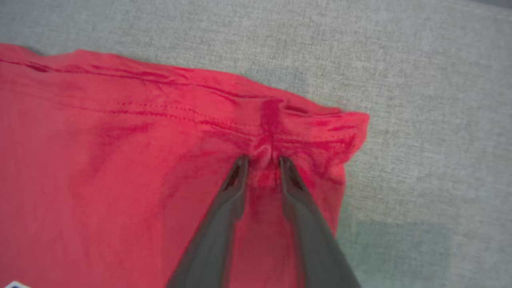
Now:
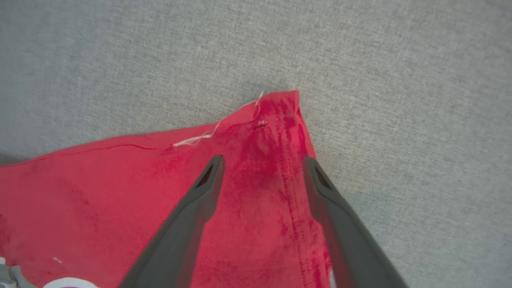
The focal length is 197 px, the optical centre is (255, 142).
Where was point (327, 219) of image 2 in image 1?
on the gripper
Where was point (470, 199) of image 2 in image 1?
out of view
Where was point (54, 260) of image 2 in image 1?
out of view
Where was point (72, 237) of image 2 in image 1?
out of view
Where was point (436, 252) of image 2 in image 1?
out of view
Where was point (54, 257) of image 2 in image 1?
out of view
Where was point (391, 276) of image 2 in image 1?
on the gripper
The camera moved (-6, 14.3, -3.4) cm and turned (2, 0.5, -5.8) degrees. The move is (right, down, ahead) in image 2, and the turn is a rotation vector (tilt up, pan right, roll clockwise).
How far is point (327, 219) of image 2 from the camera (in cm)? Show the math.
In image 1: it moves with the camera, so can't triangulate
Depth by eye ≈ 7.5 cm
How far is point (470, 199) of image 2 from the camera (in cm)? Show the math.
In image 1: out of view, so can't triangulate
Depth by eye ≈ 13.0 cm
